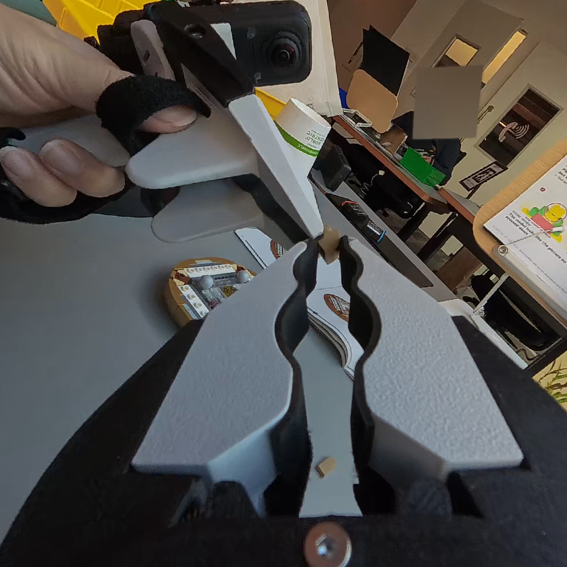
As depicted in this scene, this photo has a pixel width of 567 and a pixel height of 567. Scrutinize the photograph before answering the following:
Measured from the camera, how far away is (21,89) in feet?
0.579

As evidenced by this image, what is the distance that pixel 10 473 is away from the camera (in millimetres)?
176

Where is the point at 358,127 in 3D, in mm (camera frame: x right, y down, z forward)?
(449, -899, 2198)

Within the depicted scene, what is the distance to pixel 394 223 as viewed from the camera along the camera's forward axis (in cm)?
334.0

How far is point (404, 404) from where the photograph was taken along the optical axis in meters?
0.072

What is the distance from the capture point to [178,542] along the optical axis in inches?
2.11

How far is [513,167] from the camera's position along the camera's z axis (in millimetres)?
4197

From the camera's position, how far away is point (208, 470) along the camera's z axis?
0.066 metres

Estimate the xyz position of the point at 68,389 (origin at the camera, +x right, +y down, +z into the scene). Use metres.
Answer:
(-0.104, 0.052, 0.213)

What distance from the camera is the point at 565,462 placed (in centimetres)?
5.9

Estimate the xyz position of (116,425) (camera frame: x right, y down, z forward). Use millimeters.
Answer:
(-29, 25, 75)

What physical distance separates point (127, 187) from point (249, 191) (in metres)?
0.064

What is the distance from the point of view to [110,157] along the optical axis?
0.188 meters

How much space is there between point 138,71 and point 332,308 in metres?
0.264

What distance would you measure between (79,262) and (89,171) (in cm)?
11.0

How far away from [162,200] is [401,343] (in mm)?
153
